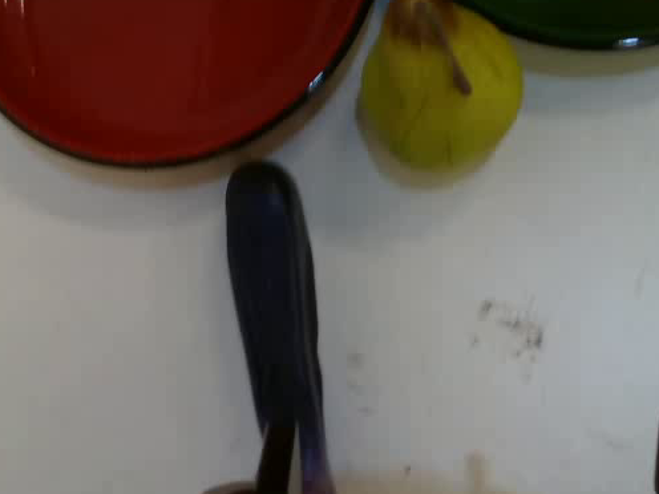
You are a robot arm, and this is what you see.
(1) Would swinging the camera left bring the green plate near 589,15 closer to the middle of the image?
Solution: no
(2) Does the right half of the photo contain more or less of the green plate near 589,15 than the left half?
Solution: more
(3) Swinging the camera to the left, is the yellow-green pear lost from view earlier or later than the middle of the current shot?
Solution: earlier
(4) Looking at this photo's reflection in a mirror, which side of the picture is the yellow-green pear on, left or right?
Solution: left
